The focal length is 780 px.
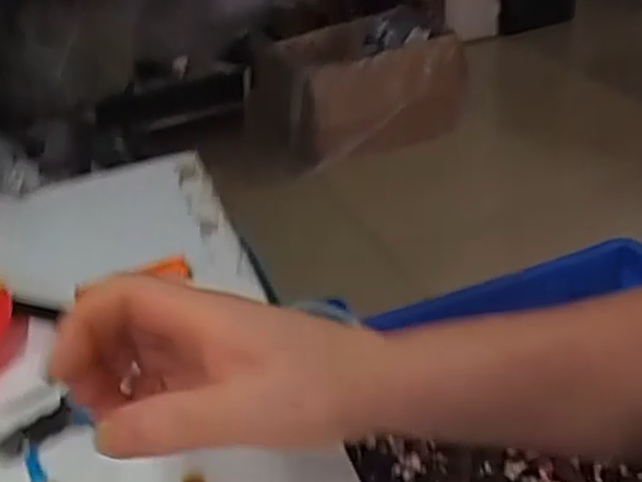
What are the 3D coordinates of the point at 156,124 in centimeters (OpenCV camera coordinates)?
(-49.7, -34.9, 233.6)

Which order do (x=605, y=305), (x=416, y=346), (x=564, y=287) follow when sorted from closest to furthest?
(x=416, y=346)
(x=605, y=305)
(x=564, y=287)

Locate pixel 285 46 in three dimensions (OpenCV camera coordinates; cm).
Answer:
(-10.0, -52.3, 212.3)

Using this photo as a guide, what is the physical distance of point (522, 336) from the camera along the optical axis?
34.9 centimetres

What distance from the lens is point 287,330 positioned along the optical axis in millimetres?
310

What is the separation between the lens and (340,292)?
2.124 metres

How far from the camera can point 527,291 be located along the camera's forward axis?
99.3 centimetres

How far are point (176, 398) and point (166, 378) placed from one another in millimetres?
61

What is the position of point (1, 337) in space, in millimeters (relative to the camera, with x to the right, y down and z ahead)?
(-214, 65, 509)

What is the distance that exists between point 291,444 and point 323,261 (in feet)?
5.961

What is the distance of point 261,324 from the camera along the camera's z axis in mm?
308

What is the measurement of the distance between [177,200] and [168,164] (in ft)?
0.113

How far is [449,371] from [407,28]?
2121 millimetres

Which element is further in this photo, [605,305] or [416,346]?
[605,305]

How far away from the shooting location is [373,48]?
2.355 m

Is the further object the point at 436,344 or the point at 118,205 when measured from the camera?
the point at 118,205

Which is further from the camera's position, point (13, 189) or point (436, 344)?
point (13, 189)

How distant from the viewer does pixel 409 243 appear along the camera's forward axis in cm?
216.4

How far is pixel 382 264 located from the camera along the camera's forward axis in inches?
83.83

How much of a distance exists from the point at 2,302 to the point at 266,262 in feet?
5.082

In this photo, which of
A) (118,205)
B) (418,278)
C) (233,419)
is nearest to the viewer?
(233,419)

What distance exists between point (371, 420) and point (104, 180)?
452 mm

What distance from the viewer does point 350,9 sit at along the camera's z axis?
2670 mm
